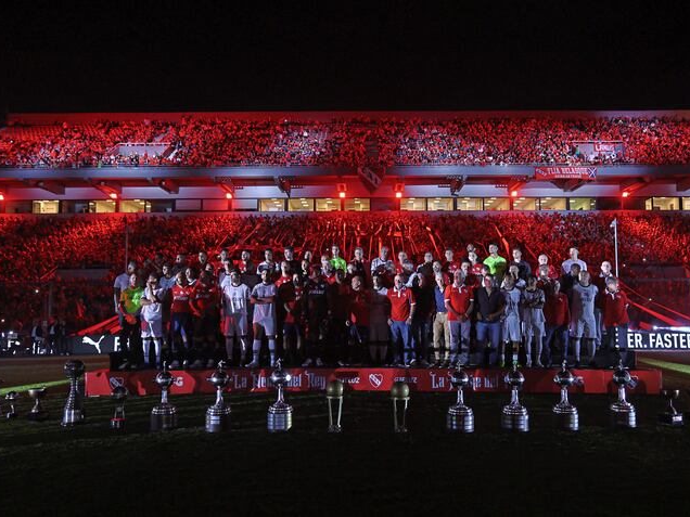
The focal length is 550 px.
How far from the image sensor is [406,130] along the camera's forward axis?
107 ft

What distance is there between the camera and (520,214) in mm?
29802

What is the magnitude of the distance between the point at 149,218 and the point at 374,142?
1326 centimetres

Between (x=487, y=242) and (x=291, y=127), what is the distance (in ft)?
46.3

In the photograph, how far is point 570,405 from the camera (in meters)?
7.34

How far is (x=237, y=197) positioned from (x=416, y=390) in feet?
79.5

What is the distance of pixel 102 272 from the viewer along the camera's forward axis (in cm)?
2601

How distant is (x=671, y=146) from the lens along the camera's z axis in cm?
3002

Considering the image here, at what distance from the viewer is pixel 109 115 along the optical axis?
34554mm

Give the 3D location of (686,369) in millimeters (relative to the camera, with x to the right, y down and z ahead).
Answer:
(9103, 2954, 14141)

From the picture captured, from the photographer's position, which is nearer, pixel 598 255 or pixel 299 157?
pixel 598 255

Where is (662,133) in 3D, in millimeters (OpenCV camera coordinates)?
(18860, -7419, 31567)

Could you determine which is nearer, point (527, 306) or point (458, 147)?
point (527, 306)

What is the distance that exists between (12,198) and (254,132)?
1479cm

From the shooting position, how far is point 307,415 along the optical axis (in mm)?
8593

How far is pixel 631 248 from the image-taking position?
2629 centimetres

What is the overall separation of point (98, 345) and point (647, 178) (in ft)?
94.1

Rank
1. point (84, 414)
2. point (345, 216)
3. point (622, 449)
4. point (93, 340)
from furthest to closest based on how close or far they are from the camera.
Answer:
point (345, 216) > point (93, 340) > point (84, 414) > point (622, 449)

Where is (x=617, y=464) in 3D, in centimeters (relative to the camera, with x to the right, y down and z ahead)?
(289, 218, 565)

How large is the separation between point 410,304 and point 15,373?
11.6 m

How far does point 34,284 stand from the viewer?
69.1 ft

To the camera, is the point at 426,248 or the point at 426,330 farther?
the point at 426,248

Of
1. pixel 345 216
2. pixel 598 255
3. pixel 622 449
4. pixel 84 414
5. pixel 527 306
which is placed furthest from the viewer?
pixel 345 216
